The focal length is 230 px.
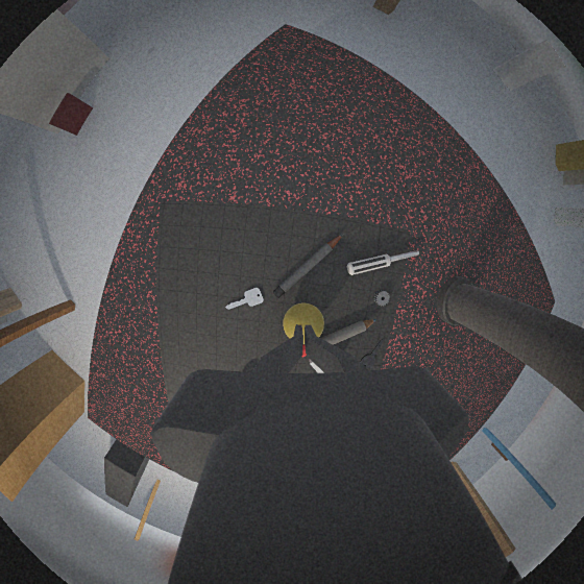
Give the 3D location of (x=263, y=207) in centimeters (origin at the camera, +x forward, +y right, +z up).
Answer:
(30.2, -4.0, 11.8)

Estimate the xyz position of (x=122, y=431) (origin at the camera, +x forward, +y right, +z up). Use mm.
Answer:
(384, -422, -346)

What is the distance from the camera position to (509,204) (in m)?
0.320

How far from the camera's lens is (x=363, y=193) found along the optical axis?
1.004ft

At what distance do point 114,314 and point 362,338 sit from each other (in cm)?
43.5

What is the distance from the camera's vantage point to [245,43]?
2.333 feet

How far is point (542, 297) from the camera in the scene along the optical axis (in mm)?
386

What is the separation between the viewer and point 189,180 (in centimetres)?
28.5

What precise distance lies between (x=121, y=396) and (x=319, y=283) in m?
0.472

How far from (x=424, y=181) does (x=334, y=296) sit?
0.816 feet

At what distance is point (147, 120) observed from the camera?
79.0 cm

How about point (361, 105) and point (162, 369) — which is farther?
point (162, 369)

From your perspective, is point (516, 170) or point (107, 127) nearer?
point (107, 127)

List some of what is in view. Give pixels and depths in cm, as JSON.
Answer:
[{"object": "ball", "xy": [303, 317], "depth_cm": 28.8}, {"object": "gear", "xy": [382, 297], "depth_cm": 34.3}, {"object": "marker", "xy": [306, 267], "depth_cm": 31.2}, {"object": "screwdriver", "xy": [375, 262], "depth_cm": 31.1}, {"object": "key", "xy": [248, 298], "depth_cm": 32.7}]

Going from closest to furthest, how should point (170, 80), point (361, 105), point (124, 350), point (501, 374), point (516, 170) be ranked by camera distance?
point (361, 105) → point (124, 350) → point (501, 374) → point (170, 80) → point (516, 170)

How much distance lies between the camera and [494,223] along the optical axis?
32.8 centimetres

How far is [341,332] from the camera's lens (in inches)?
13.27

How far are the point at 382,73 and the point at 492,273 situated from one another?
451 millimetres
